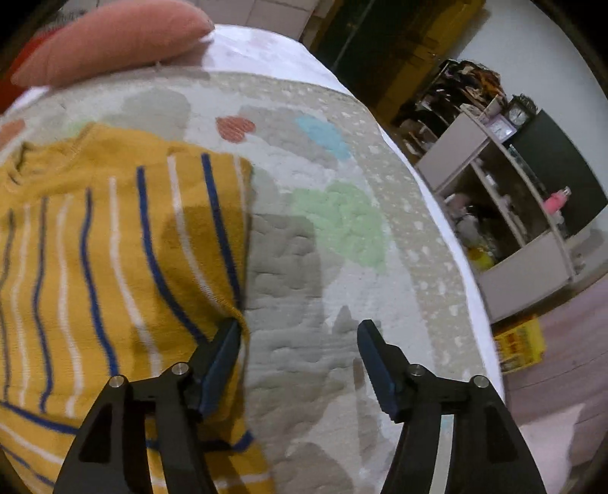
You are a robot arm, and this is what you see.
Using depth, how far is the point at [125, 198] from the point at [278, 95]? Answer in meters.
0.205 m
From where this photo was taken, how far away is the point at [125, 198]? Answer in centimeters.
9.1 cm
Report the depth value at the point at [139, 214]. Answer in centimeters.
9.2 cm
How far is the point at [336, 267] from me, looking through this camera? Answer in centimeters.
12.9 cm
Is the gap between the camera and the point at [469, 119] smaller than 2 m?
yes
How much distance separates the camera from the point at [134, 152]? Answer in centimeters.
10.4 cm
